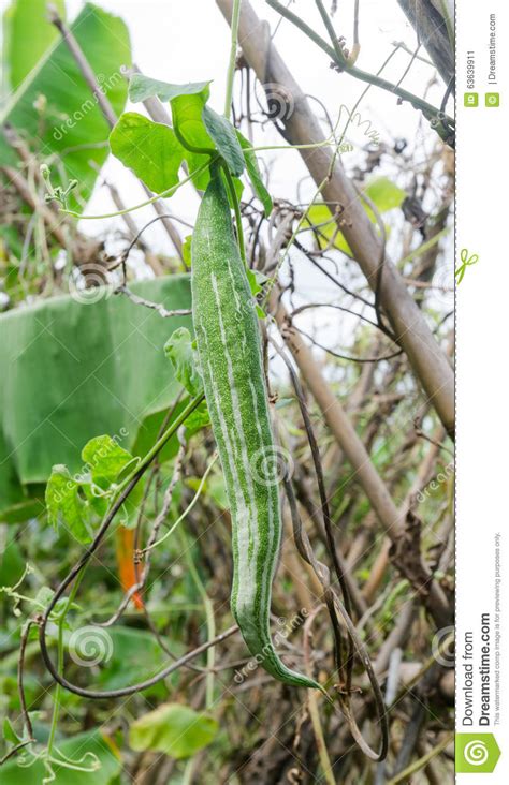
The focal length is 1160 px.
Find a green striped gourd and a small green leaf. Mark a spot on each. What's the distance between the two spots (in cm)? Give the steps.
Green striped gourd: at (238, 418), depth ≈ 74.2 cm
Small green leaf: at (173, 730), depth ≈ 141.0 cm
Offset across the image ≈ 40.3 cm
Depth offset = 141.0 - 74.2 = 66.8 cm
Straight-line distance = √(offset across the image² + depth offset²) = √(40.3² + 66.8²) = 78.0 cm
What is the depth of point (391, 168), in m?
1.37
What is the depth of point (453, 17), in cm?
92.4
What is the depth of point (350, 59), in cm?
96.7
